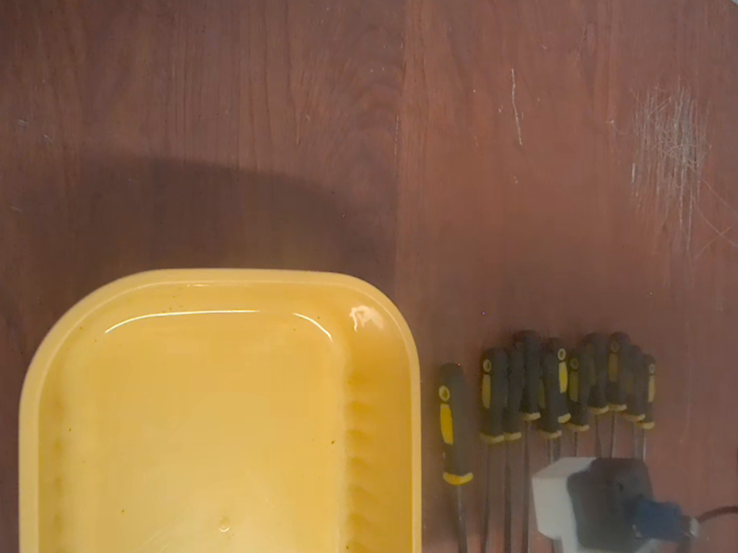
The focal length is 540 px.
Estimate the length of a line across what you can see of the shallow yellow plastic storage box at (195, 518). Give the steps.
True span ≈ 16.7 cm
Endpoints: (19, 518), (419, 518)
Span in pixels = 419 - 19 = 400 px
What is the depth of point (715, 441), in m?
0.565
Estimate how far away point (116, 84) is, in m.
0.260
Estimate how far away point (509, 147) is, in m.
0.400
